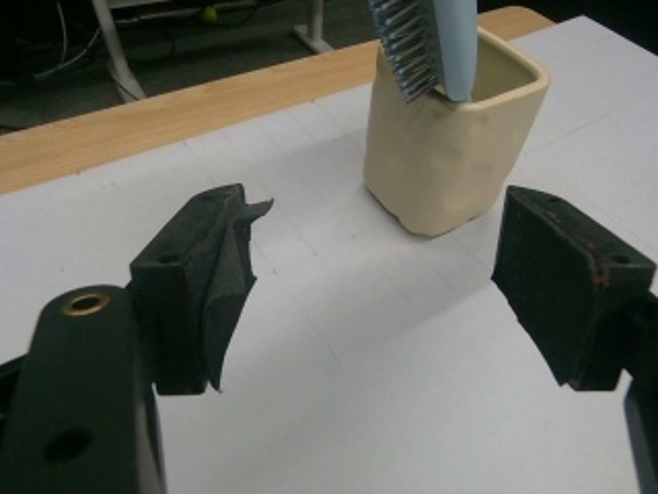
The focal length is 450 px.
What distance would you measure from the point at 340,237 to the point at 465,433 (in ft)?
0.47

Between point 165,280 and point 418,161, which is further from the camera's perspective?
point 418,161

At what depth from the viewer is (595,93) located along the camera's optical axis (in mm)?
441

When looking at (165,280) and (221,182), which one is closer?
(165,280)

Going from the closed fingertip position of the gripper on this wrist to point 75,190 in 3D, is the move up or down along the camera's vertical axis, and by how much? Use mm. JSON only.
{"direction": "up", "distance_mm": 35}

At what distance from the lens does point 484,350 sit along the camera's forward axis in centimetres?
25.6

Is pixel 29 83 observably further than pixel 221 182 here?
Yes

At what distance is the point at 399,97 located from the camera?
0.25 metres

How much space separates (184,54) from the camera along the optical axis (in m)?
1.72

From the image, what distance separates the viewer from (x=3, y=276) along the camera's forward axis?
275mm

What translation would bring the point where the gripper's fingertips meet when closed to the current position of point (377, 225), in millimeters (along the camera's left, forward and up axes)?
(-24, 208, 11)

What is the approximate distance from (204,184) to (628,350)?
0.989ft

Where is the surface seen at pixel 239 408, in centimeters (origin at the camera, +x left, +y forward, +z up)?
(4.6, 23.1, -8.3)

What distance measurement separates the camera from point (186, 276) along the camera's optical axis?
0.08 meters

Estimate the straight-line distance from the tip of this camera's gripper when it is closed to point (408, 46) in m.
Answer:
0.12

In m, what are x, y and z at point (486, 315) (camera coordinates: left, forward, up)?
(-0.098, 0.272, -0.043)

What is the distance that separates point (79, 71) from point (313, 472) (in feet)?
5.88

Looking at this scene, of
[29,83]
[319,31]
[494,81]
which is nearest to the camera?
[494,81]

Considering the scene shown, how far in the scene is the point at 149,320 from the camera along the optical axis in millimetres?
78

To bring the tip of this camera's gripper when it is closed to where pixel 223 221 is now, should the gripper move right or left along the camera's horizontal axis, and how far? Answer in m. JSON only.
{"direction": "left", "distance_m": 0.033}

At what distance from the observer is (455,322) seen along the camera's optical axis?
268 millimetres

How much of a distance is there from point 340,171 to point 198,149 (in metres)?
0.11

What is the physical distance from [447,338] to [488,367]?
0.03 metres

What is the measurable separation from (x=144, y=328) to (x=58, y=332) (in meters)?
0.01

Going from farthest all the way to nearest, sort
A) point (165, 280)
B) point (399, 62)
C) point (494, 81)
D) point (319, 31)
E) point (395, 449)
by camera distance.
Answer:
point (319, 31)
point (494, 81)
point (395, 449)
point (399, 62)
point (165, 280)

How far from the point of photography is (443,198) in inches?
10.62

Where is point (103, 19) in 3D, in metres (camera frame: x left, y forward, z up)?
(0.698, 1.415, 0.706)
